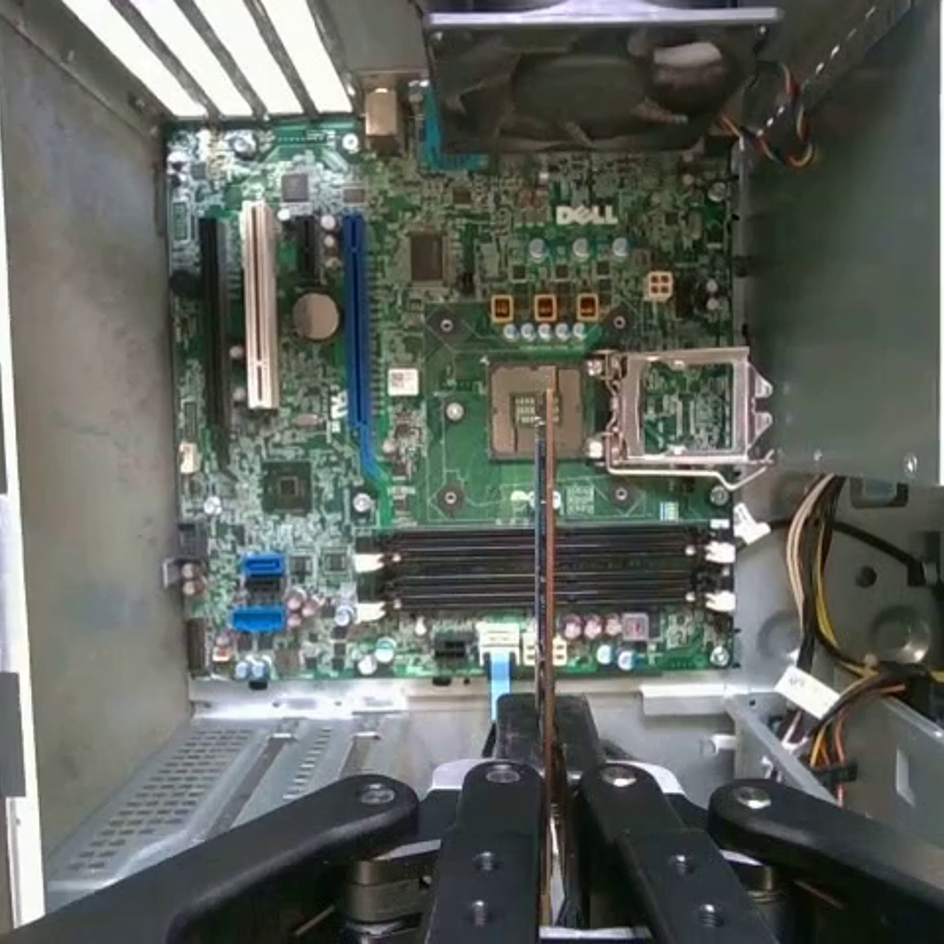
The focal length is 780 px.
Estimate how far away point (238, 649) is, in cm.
34.8
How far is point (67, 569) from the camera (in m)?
0.26
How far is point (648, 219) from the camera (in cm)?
33.7
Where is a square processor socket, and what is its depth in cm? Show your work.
Position in the image: (516, 384)
Endpoints: (490, 412), (583, 412)
Size in pixels = 583 - 490 = 93 px
True size ≈ 4.0 cm
Depth = focal length × true size / size in pixels = 780 × 4.0 / 93 = 33.5 cm
